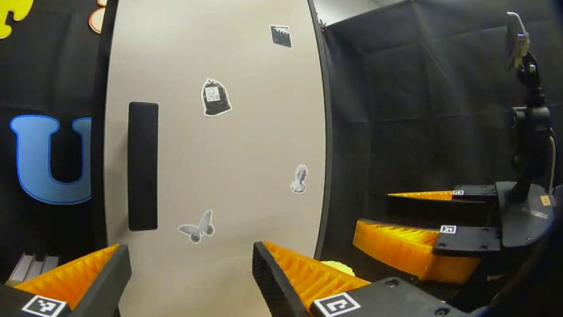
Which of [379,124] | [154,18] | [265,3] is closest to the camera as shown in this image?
[154,18]

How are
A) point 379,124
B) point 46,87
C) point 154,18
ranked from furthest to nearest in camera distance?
point 379,124 → point 46,87 → point 154,18

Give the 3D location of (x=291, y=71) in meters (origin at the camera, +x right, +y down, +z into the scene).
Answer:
(0.023, -0.156, 0.399)

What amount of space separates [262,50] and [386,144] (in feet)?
3.269

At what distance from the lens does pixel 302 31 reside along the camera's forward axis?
0.424 m

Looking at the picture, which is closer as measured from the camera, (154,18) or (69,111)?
(154,18)

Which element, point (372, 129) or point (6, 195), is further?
point (372, 129)

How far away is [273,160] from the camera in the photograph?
375 millimetres

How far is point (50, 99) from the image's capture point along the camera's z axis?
49.5cm

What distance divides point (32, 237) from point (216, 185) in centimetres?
69.6

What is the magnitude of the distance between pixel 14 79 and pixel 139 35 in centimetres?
61.9

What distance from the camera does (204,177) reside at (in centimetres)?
30.5

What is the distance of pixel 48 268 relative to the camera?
32.8 centimetres

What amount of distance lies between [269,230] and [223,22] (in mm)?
357

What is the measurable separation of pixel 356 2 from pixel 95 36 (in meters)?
1.846

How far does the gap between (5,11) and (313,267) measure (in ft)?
3.568

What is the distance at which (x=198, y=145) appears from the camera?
0.978 ft

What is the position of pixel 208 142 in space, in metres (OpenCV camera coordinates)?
(-0.090, -0.022, 0.306)

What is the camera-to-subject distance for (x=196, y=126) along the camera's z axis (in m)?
0.296

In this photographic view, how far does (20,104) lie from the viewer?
42.8cm

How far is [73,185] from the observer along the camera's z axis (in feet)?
1.824

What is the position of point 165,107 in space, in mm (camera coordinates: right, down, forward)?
(-133, -66, 269)

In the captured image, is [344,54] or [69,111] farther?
[344,54]
